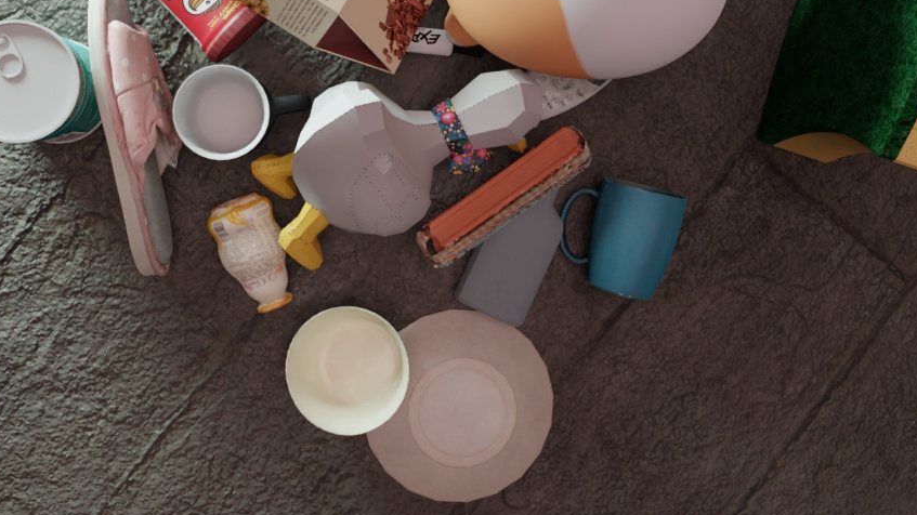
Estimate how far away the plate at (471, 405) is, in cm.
96.4
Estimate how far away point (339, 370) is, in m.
0.90
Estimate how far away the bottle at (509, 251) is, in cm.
96.0
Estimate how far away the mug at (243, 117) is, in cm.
91.1
